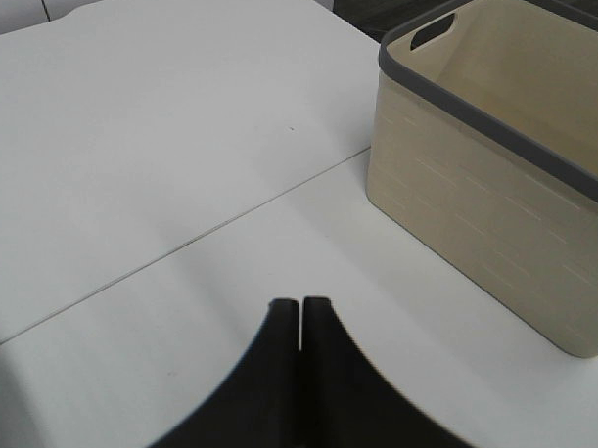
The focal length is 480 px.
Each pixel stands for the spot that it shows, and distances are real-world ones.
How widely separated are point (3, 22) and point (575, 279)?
0.974 metres

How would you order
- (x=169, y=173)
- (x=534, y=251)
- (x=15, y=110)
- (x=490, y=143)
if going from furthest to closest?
1. (x=15, y=110)
2. (x=169, y=173)
3. (x=534, y=251)
4. (x=490, y=143)

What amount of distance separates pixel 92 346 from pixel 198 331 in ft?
0.341

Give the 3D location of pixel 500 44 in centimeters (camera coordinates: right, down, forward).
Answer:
(25.8, -23.0, 61.7)

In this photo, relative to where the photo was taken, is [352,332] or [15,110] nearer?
[352,332]

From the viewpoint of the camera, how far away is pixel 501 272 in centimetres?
50.9

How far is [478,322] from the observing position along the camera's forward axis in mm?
526

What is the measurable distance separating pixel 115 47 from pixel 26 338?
1.779 feet

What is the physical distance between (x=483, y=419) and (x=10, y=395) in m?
0.442

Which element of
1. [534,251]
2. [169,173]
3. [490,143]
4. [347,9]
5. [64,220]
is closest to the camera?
[490,143]

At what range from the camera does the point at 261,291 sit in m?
0.538

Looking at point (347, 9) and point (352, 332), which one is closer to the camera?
point (352, 332)

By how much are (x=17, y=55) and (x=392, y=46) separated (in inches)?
25.81

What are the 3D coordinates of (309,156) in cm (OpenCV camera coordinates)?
(1.5, -9.6, 68.0)

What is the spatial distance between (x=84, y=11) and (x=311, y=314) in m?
0.989

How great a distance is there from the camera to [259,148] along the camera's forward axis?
68.6 centimetres

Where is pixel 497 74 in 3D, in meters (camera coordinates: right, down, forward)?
(0.264, -0.199, 0.642)

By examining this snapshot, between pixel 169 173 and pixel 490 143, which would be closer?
pixel 490 143

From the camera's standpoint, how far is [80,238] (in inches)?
22.62

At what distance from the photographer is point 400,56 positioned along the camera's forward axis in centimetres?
52.1

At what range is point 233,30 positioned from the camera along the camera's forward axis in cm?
88.4

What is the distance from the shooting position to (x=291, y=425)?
7.1 centimetres

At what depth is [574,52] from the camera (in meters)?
0.558
